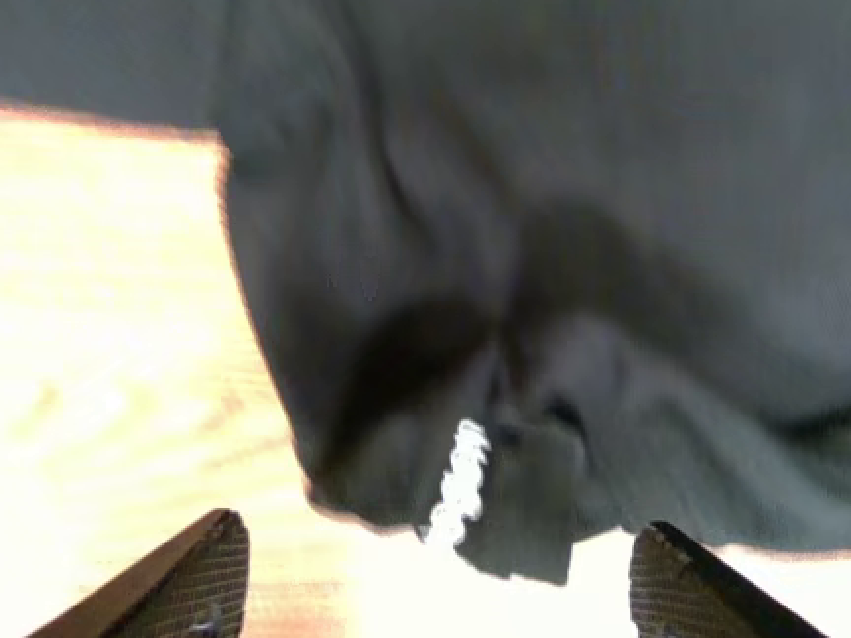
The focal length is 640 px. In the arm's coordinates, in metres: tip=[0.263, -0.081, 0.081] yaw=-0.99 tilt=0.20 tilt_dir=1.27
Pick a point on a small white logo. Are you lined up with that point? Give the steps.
Small white logo: pixel (456, 510)
Going straight down, the gripper lands at: (481, 348)
Offset right in the image: about -0.005 m
Offset up in the image: about -0.050 m
Image right, in the arm's axes = (cos(yaw), sin(yaw)) = (cos(-0.99), sin(-0.99)) = (0.549, -0.836)
Image up, in the arm's axes = (-sin(yaw), cos(yaw)) = (0.836, 0.549)
Move = offset right * image right + offset up * image up = -0.005 * (0.549, -0.836) + (-0.050) * (0.836, 0.549) = (-0.045, -0.023) m
New position = tip + move = (0.263, -0.081) + (-0.045, -0.023) = (0.218, -0.104) m
Distance to move = sqrt((-0.045)^2 + (-0.023)^2) = 0.051 m
Lined up (within 0.02 m)? 0.051 >= 0.02, so no
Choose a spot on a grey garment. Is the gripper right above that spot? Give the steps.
Grey garment: pixel (649, 201)
Going straight down, the gripper lands at: (481, 348)
Offset right in the image: about 0.040 m
Offset up in the image: about 0.042 m
Image right, in the arm's axes = (cos(yaw), sin(yaw)) = (cos(-0.99), sin(-0.99)) = (0.549, -0.836)
Image up, in the arm's axes = (-sin(yaw), cos(yaw)) = (0.836, 0.549)
Move = offset right * image right + offset up * image up = 0.040 * (0.549, -0.836) + 0.042 * (0.836, 0.549) = (0.057, -0.010) m
New position = tip + move = (0.263, -0.081) + (0.057, -0.010) = (0.320, -0.091) m
Distance to move = sqrt(0.057^2 + (-0.010)^2) = 0.058 m
Lined up (within 0.02 m)? 0.058 >= 0.02, so no
